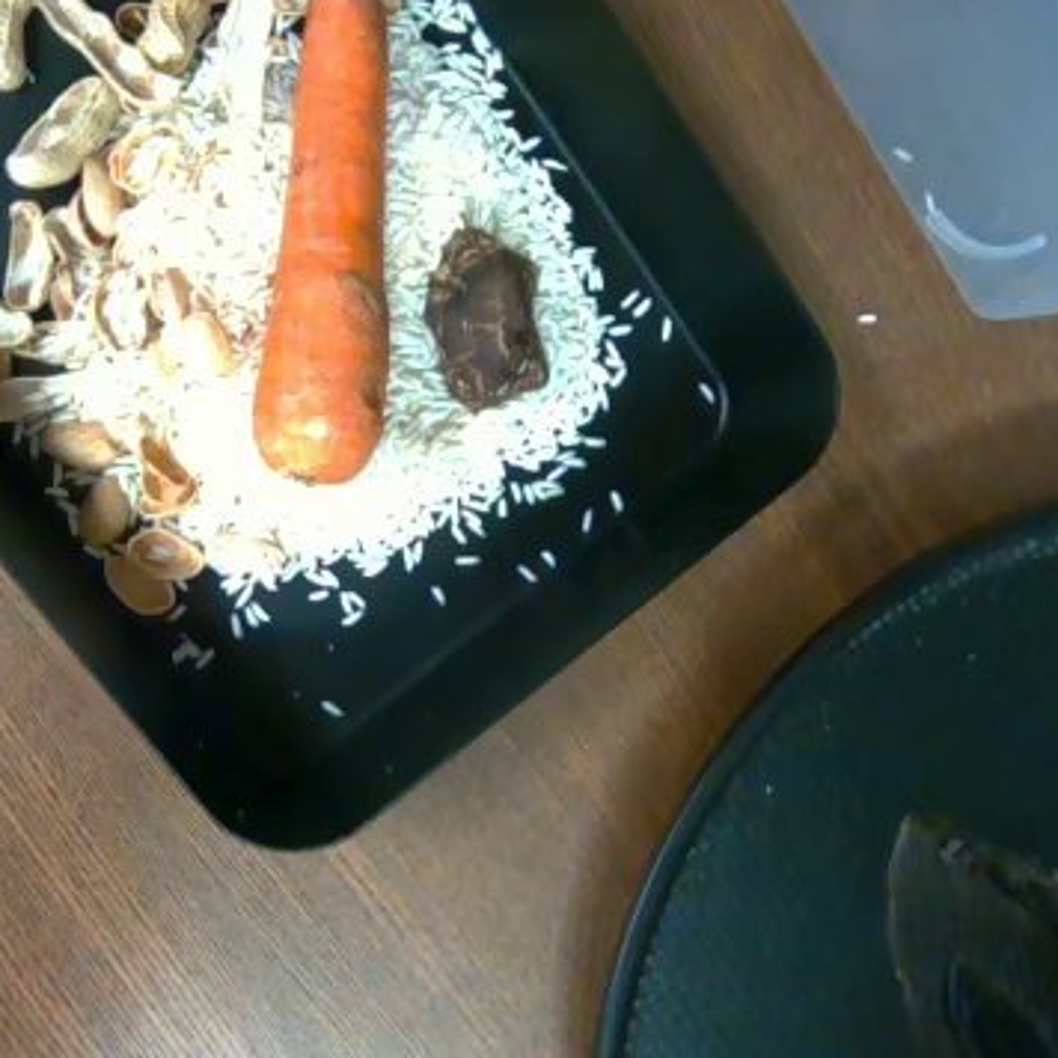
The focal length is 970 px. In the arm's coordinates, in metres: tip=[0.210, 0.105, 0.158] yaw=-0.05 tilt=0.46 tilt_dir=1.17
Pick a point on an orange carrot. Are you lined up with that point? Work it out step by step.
Orange carrot: at (328, 325)
Spot straight below the gripper: (323, 631)
Error right in the picture ~ -0.001 m
Error up in the picture ~ 0.076 m
Picture right, in the arm's axes = (cos(yaw), sin(yaw)) = (cos(-0.05), sin(-0.05)) = (0.999, -0.050)
Picture up, in the arm's axes = (-sin(yaw), cos(yaw)) = (0.050, 0.999)
Move = error right * picture right + error up * picture up = -0.001 * (0.999, -0.050) + 0.076 * (0.050, 0.999) = (0.003, 0.076) m
Goal = tip + move = (0.210, 0.105) + (0.003, 0.076) = (0.213, 0.181) m
Length of the move = sqrt(0.003**2 + 0.076**2) = 0.076 m
Lined up (within 0.02 m)? 0.076 >= 0.02, so no
